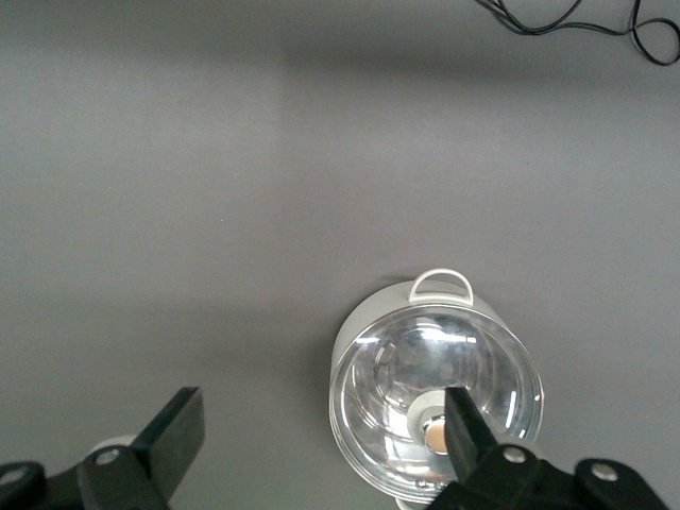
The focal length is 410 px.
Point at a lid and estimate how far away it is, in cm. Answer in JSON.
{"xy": [390, 377], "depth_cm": 57.5}
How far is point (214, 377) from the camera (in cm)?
60.7
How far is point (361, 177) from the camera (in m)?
0.559
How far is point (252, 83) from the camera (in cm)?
54.6
